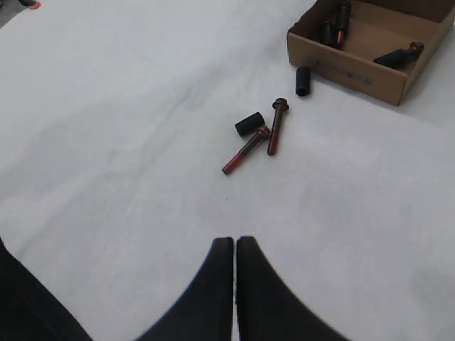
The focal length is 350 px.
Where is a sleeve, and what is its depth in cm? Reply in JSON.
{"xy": [249, 123], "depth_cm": 41.6}
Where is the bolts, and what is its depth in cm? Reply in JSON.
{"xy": [244, 150], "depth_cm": 40.6}
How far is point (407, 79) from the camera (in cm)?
36.7
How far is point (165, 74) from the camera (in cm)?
50.2
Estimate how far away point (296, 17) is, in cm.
50.4
